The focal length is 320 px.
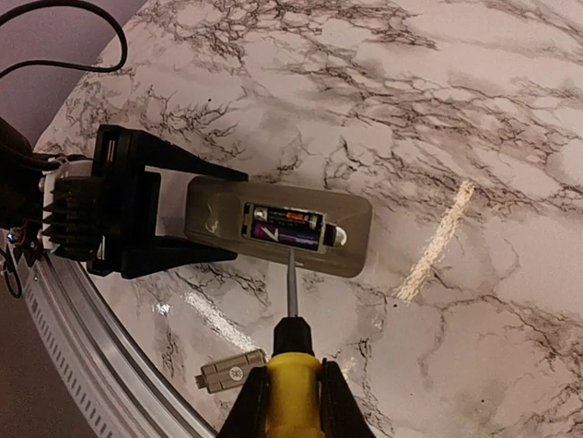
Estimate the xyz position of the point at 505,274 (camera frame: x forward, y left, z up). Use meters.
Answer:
(0.182, -0.146, -0.038)

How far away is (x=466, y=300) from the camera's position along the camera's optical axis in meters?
0.186

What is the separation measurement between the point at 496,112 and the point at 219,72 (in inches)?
11.12

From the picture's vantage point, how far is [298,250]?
0.189 m

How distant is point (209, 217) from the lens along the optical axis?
20.8 cm

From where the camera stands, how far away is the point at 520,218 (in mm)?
187

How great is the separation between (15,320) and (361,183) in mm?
515

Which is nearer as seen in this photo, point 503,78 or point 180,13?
point 503,78

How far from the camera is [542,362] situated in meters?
0.154

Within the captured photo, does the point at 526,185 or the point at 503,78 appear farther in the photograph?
the point at 503,78

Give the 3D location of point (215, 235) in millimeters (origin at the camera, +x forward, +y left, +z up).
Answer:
(207, 50, -11)

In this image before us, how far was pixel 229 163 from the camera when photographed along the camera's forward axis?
0.279 meters

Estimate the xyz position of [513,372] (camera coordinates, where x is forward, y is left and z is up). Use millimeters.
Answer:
(160, -149, -102)

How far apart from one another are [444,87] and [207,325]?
0.279 meters

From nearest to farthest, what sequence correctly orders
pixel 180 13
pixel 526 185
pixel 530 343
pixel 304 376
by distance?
1. pixel 304 376
2. pixel 530 343
3. pixel 526 185
4. pixel 180 13

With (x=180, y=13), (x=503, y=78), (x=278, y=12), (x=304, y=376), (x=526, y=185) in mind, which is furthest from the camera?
(x=180, y=13)

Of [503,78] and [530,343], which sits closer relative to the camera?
[530,343]

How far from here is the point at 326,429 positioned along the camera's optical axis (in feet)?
0.220

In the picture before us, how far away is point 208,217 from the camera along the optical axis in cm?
20.9

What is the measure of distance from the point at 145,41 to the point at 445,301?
1.711 feet

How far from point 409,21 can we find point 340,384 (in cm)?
32.7

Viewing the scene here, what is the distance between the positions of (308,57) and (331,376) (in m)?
0.292

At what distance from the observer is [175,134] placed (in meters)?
0.315
